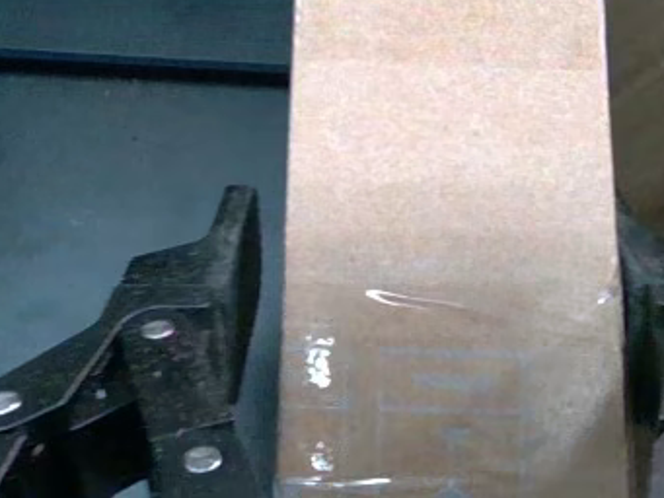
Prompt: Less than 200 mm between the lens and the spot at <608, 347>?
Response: yes

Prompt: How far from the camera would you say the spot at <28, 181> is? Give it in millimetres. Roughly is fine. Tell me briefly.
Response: 332 mm.

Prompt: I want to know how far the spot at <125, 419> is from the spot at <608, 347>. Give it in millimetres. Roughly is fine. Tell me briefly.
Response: About 68 mm.

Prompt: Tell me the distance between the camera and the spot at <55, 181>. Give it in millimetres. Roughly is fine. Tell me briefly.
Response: It's roughly 332 mm from the lens.

